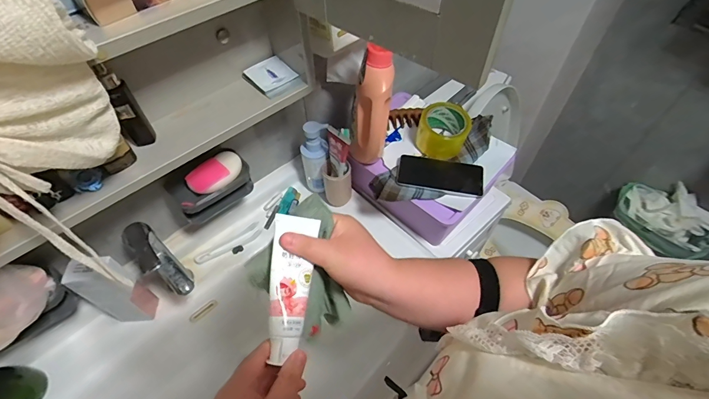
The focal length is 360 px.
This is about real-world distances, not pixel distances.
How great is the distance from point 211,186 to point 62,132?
0.267 meters

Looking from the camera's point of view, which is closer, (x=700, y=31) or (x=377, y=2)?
(x=377, y=2)

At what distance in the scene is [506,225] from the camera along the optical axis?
132.6 centimetres

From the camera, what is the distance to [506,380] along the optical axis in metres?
0.229

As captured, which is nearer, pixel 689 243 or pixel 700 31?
pixel 700 31

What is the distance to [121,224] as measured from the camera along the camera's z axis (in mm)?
624

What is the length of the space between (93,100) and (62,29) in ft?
0.296

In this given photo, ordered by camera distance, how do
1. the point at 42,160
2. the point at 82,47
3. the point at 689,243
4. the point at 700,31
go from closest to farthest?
the point at 82,47 → the point at 42,160 → the point at 700,31 → the point at 689,243

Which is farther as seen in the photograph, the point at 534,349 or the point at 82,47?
the point at 82,47

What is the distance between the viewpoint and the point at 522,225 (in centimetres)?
126.5

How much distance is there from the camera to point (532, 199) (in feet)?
4.173

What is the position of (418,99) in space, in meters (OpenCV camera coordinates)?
(0.148, -0.232, 0.826)

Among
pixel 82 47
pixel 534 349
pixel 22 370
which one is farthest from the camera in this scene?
pixel 22 370

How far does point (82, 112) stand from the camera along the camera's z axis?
0.339 meters

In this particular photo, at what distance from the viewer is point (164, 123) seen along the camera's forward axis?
51.2cm

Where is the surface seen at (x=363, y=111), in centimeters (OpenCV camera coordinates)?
(1.5, -15.8, 63.7)

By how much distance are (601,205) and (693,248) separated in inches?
13.18

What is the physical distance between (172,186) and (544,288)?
548mm

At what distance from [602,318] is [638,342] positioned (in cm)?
3.1

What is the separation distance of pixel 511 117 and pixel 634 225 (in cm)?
66.3

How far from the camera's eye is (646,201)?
1.323 meters

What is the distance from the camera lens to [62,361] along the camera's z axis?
608 millimetres

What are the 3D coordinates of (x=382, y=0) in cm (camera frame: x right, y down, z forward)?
(2.9, -20.6, 36.8)
